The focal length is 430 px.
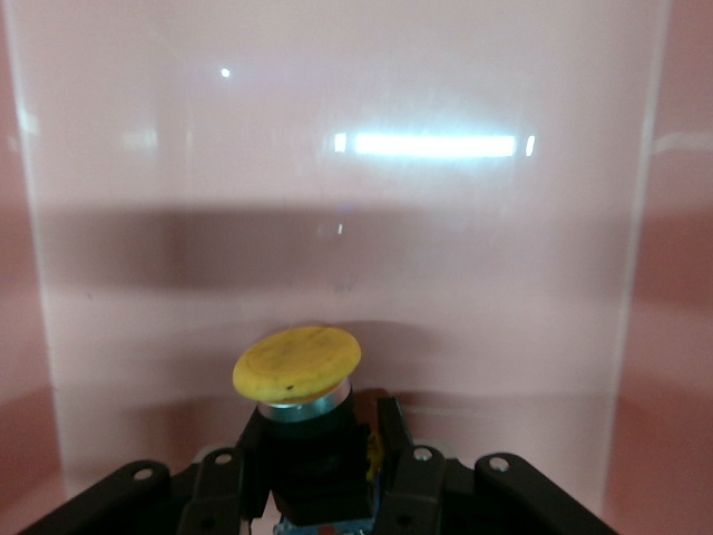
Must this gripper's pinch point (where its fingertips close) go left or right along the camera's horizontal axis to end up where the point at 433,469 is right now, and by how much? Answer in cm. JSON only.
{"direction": "right", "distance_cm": 3.0}

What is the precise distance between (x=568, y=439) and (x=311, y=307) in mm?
108

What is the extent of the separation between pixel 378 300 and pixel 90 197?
0.106 meters

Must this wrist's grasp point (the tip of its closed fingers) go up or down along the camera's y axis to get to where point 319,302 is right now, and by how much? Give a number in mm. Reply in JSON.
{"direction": "up", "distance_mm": 48}

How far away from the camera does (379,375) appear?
158mm

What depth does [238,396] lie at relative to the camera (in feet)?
0.531

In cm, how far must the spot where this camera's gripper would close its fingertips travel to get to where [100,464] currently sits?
9.3

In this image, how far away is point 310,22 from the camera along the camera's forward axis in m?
0.136

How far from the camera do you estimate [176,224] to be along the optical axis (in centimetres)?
14.9

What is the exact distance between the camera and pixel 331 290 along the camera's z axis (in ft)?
0.499

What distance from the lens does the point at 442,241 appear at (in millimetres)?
148

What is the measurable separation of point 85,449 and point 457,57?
0.651 feet

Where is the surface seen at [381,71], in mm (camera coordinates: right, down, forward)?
(7, -63, 138)

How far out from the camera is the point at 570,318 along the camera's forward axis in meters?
0.152

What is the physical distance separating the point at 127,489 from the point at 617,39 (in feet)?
0.619

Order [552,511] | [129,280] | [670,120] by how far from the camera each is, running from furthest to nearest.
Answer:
[129,280]
[670,120]
[552,511]

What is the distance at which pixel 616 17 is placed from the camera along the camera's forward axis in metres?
0.133

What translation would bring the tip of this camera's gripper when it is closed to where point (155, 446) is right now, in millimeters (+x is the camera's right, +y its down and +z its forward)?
(-68, 9, 3)

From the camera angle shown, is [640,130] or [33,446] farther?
[33,446]

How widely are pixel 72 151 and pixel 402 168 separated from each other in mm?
112

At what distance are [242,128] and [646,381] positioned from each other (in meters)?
0.157

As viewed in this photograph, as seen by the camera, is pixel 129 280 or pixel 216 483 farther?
pixel 129 280

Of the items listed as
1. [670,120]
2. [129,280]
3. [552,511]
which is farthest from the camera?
[129,280]

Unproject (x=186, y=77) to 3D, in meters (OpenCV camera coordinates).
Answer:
(-0.056, -0.063, 0.140)

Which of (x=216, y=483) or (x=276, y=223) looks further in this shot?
(x=276, y=223)

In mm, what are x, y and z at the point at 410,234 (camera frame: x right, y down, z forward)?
(18, -12, 148)

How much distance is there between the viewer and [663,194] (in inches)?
5.20
